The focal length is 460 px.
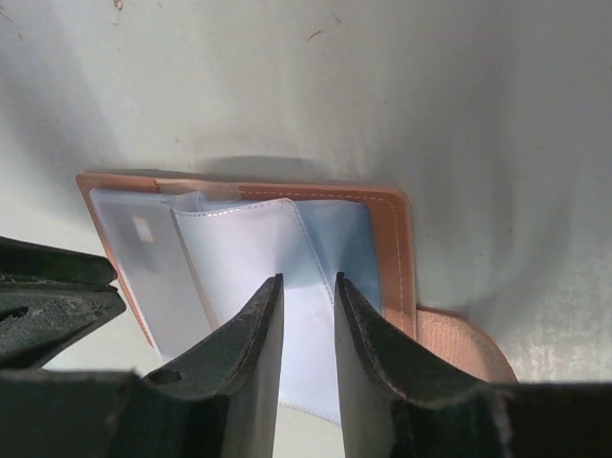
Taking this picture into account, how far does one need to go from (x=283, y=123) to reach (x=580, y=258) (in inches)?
3.51

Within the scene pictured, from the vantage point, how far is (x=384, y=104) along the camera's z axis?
0.120 meters

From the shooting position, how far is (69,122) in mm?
199

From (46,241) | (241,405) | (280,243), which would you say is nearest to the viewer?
(241,405)

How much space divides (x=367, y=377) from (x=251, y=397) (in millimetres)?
19

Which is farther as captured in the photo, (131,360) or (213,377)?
(131,360)

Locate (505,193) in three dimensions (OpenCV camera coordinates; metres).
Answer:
(0.050, -0.009, 0.114)

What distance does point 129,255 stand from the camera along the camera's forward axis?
8.45 inches

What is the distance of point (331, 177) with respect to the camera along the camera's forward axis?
0.460 feet

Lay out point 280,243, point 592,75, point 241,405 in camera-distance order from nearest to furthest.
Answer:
point 241,405 < point 592,75 < point 280,243

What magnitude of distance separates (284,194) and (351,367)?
70 mm

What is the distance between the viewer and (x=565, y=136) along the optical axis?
10.1 cm

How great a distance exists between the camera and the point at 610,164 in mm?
99

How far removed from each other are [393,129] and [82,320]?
0.476ft

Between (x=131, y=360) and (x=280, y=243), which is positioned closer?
(x=280, y=243)

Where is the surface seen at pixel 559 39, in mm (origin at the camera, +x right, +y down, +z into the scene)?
(52, -39, 93)

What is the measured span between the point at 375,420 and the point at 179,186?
13.6 cm

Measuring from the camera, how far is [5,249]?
186 mm

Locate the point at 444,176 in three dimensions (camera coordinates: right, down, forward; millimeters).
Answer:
(37, -14, 121)

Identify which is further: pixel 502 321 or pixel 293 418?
pixel 293 418

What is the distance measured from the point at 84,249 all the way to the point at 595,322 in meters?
0.236

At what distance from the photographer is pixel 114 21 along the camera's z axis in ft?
0.515

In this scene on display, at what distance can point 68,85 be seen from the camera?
0.187m
